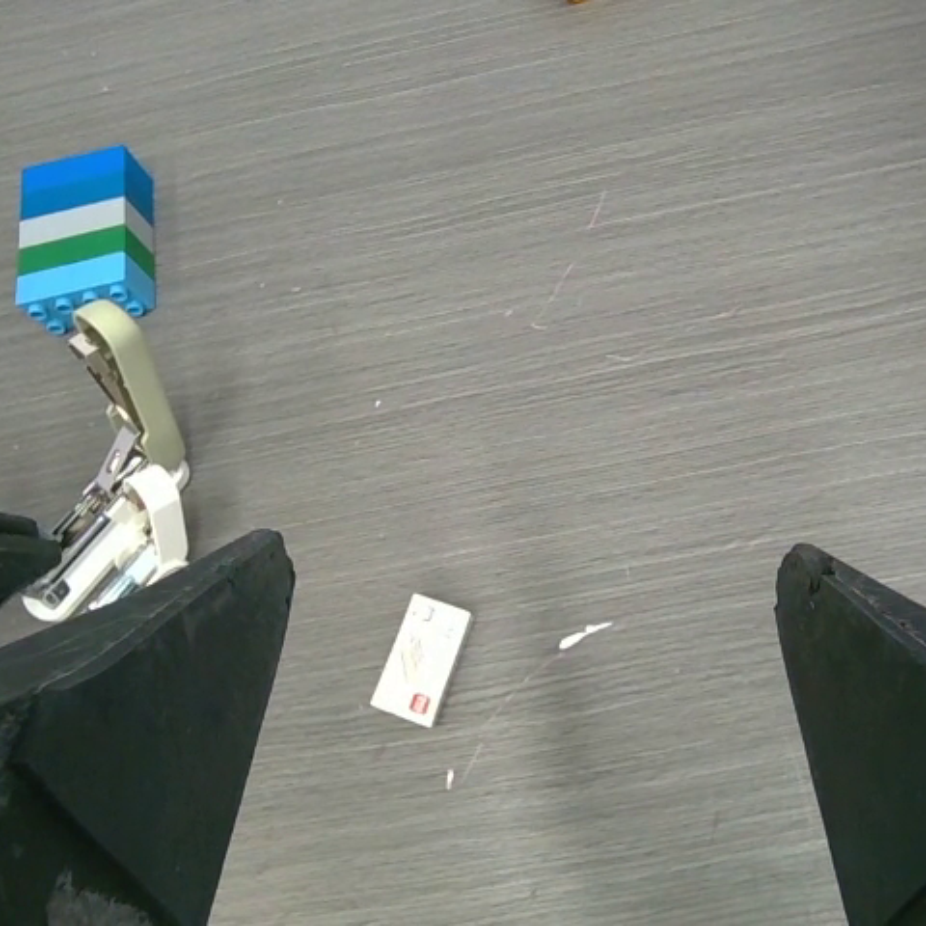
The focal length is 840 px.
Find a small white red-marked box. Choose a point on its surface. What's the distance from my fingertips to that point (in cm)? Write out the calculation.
Where the fingertips would meet: pixel (527, 560), depth ≈ 14.9 cm
Small white red-marked box: pixel (429, 641), depth ≈ 38.5 cm
Ahead = object depth - fingertip depth = 38.5 - 14.9 = 23.6 cm
Right of the fingertips ≈ -5.0 cm
Down from the fingertips ≈ 6.4 cm
Distance = √(ahead² + right² + down²) = √(23.6² + (-5.0)² + 6.4²) = 25.0 cm
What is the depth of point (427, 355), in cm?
45.4
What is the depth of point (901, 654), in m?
0.097
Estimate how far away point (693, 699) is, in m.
0.382
